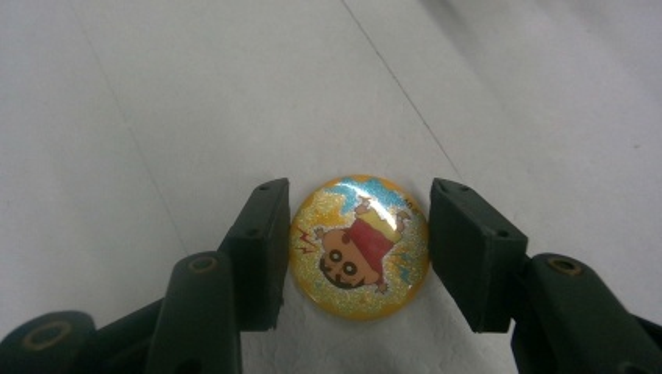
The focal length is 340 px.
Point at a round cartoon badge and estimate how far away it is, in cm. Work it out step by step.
Location: (359, 261)
Endpoints: (359, 176), (359, 318)
Size in pixels = 318 - 176 = 142 px
Actual size: about 3.6 cm
Depth = focal length * actual size / size in pixels = 340 * 3.6 / 142 = 8.6 cm
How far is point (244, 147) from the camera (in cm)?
11.8
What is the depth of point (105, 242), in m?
0.112
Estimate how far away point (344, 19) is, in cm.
12.8
